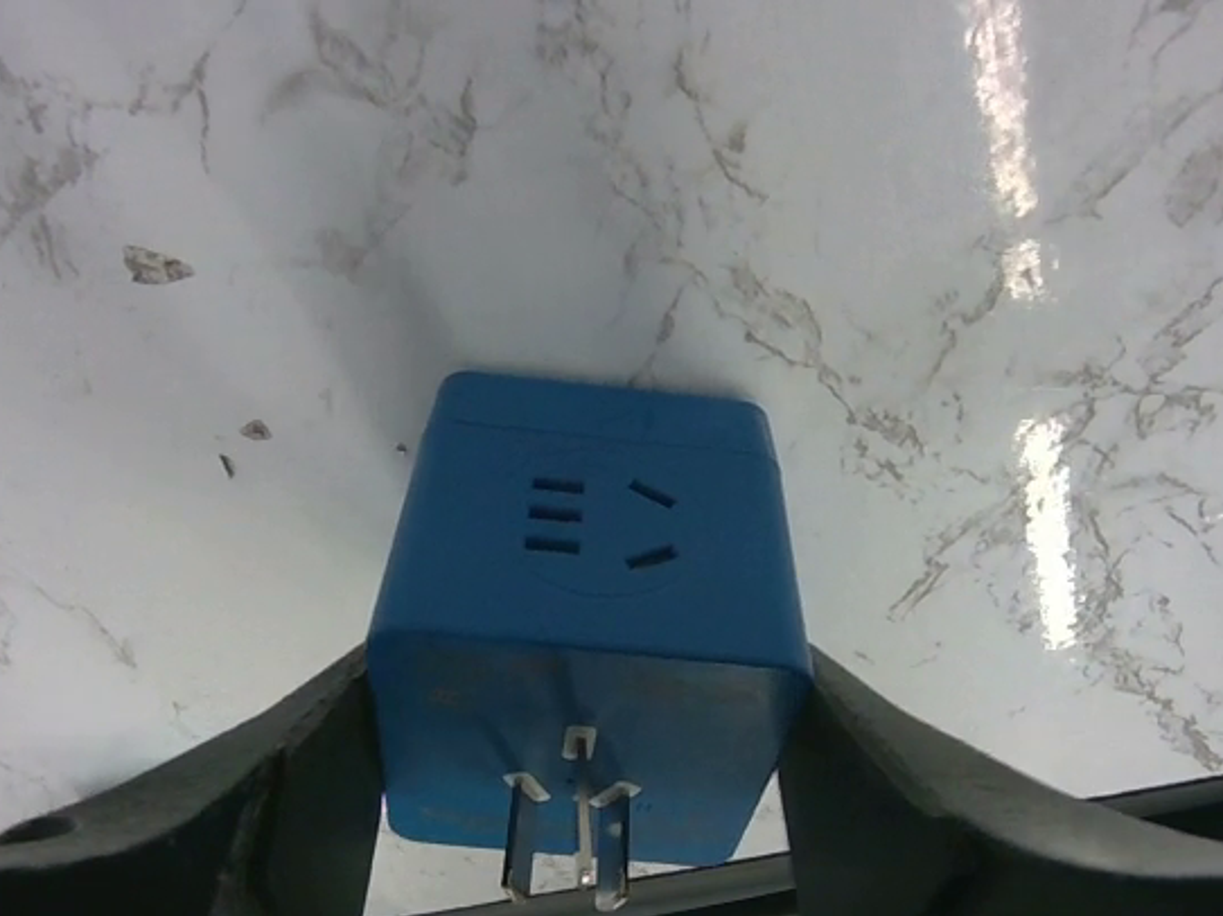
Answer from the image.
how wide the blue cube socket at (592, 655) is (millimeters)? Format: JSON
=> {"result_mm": 57}
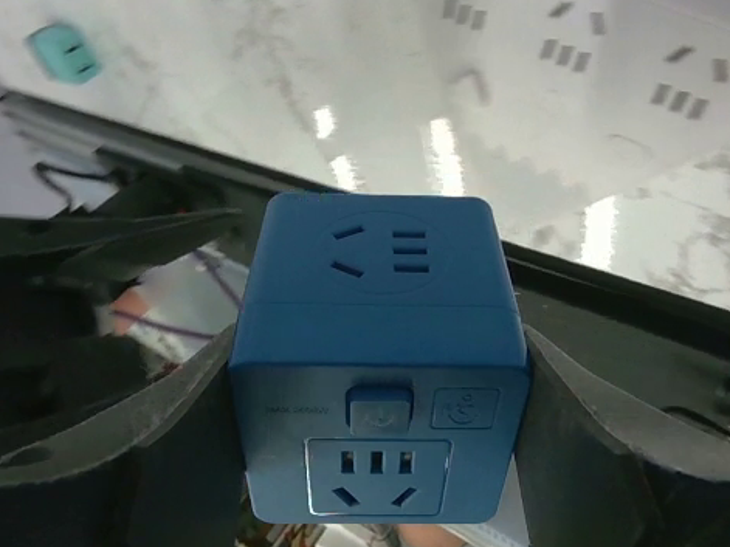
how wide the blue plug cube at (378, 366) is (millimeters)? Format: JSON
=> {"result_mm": 56}
